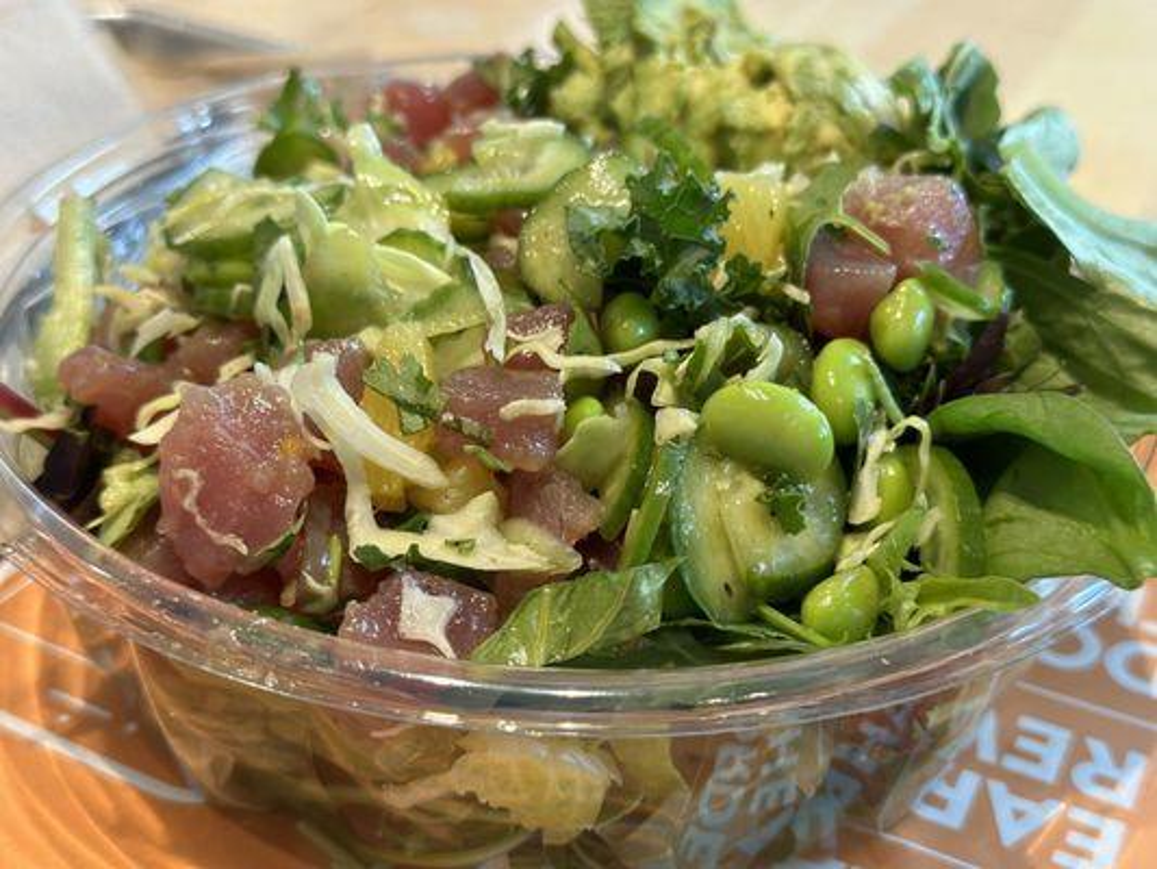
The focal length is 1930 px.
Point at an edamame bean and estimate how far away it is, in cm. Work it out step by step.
Pixel: (769, 429)
Edge pixels: (704, 405), (834, 450)
Span in the image = sqrt((834 - 704)^2 + (450 - 405)^2) = 138 px
True span ≈ 1.8 cm
Depth = focal length * true span / span in the image = 1930 * 1.8 / 138 = 25.2 cm
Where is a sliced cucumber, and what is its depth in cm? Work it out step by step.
Pixel: (706, 542)
Edge pixels: (689, 450), (726, 622)
Span in the image = sqrt((726 - 689)^2 + (622 - 450)^2) = 176 px
True span ≈ 2.3 cm
Depth = focal length * true span / span in the image = 1930 * 2.3 / 176 = 25.2 cm
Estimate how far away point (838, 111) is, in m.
0.326
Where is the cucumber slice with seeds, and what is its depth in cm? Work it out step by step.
Pixel: (511, 174)
Edge pixels: (443, 196), (587, 150)
Span in the image = sqrt((587 - 443)^2 + (196 - 150)^2) = 151 px
True span ≈ 2.4 cm
Depth = focal length * true span / span in the image = 1930 * 2.4 / 151 = 30.7 cm
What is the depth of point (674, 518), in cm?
25.5
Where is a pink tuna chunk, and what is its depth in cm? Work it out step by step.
Pixel: (231, 476)
Edge pixels: (207, 587), (255, 376)
Span in the image = sqrt((255 - 207)^2 + (587 - 376)^2) = 216 px
True span ≈ 2.9 cm
Depth = focal length * true span / span in the image = 1930 * 2.9 / 216 = 25.9 cm
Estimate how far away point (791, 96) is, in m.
0.331
